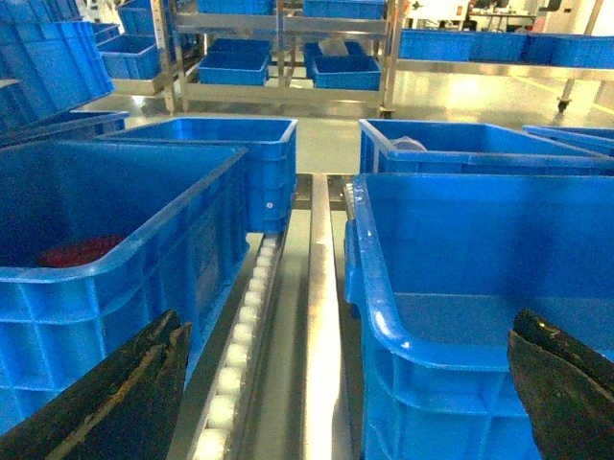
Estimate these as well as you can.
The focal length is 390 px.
Looking at this photo, what's the depth of the spot at pixel <262, 329> (inches)? A rough figure will do. Say it as you would aloud. Eighteen inches
From where this photo was taken, how far away is the spot at pixel <460, 160> (inches)? A rough figure will do. Say it as you would aloud. Twenty-three inches
Can you see whether the spot at pixel <39, 423> or the spot at pixel <157, 300> is farther from the camera? The spot at pixel <157, 300>
need distance the spot at pixel <460, 160> to the spot at pixel <262, 329>
Give it in inches. A rough figure will do. Say it as you would aloud. Fifteen inches
Depth estimate for the spot at pixel <260, 351>, please. Give it in inches. A rough figure will do. Say it as you would aloud. Seventeen inches
What's the distance between the spot at pixel <157, 300> and the spot at pixel <68, 103> (inches)? A rough figure will do. Say it as you would aloud. Twenty-eight inches
